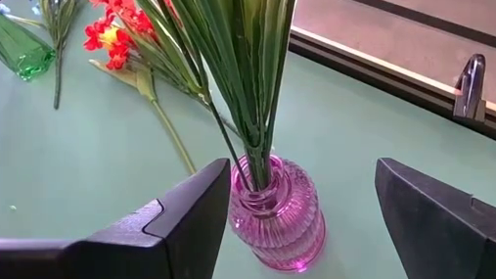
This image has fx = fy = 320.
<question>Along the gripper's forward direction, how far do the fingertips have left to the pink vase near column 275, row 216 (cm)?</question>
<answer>5.6 cm</answer>
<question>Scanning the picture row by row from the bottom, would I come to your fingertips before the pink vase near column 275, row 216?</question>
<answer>no</answer>
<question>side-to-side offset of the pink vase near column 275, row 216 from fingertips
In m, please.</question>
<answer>left 0.014 m</answer>
